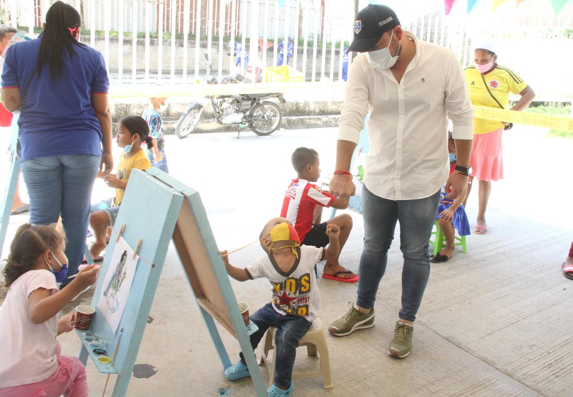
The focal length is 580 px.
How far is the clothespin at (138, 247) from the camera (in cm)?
224.8
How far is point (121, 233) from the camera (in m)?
2.500
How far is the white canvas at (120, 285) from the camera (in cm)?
239.5
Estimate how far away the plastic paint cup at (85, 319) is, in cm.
248.0
